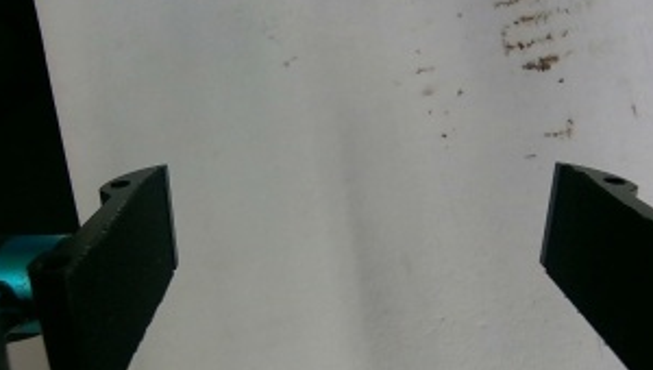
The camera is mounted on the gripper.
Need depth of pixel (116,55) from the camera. 23.2cm
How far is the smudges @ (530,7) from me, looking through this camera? 22.2cm
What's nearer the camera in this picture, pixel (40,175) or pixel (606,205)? Pixel (606,205)
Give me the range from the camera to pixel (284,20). 22.7cm
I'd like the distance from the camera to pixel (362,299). 23.3cm
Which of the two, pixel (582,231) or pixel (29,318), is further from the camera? Pixel (582,231)
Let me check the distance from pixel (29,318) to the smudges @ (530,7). 23.2cm
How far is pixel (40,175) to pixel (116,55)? 14.3cm
